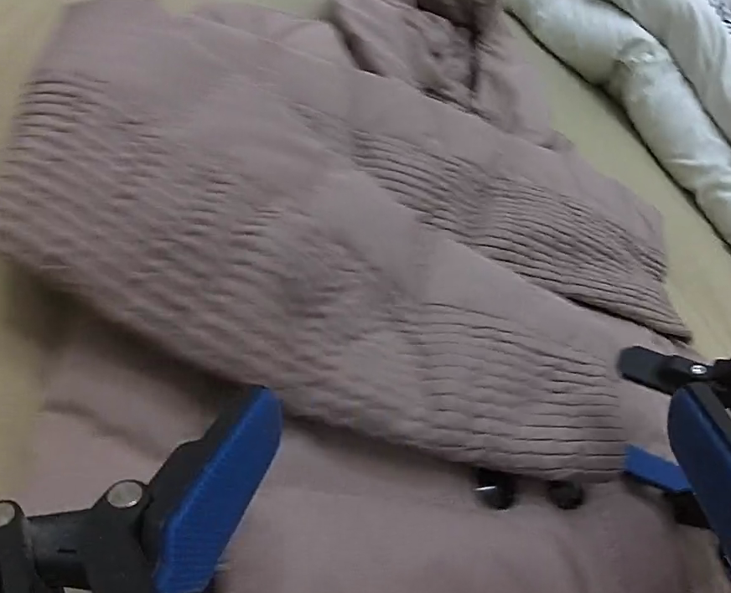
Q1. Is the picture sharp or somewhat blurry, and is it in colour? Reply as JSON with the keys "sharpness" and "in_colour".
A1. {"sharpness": "somewhat blurry", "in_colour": true}

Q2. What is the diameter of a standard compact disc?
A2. 12 centimetres

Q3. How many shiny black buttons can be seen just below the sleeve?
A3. There are two shiny black buttons.

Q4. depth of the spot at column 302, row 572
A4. Approximately 16.9 centimetres.

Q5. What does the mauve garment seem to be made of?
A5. Soft padded fabric

